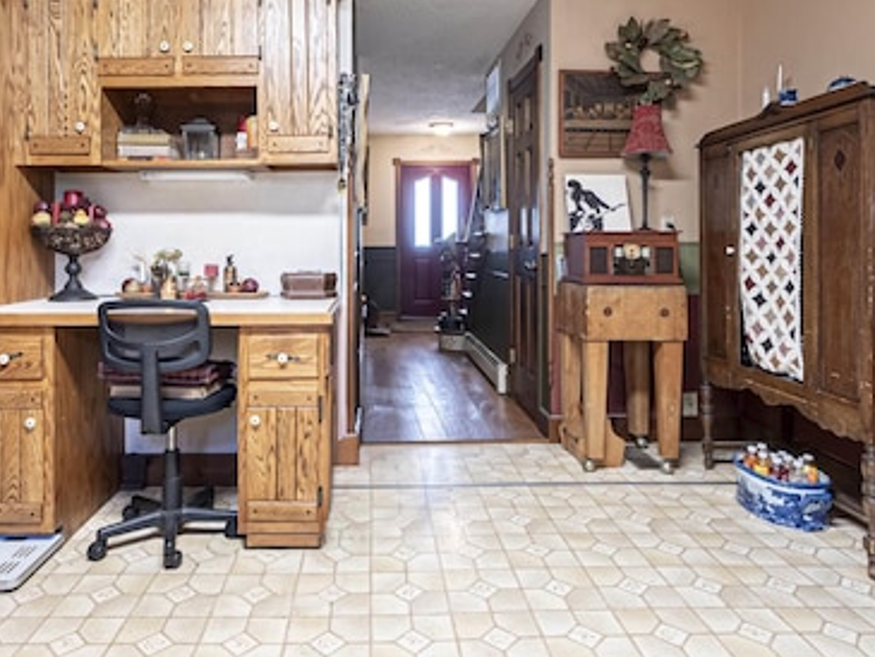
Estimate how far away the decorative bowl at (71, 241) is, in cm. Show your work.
Edge pixels: (32, 236), (111, 233)
True size ≈ 33.7 cm
Size in the image = sqrt((111 - 32)^2 + (236 - 233)^2) = 79 px
Focal length ≈ 670 px
Distance = focal length * true size / size in the image = 670 * 33.7 / 79 = 285.8 cm
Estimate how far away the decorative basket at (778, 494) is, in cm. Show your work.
Edge pixels: (736, 491), (832, 509)
True size ≈ 38.1 cm
Size in the image = sqrt((832 - 736)^2 + (509 - 491)^2) = 98 px
Distance = focal length * true size / size in the image = 670 * 38.1 / 98 = 260.5 cm
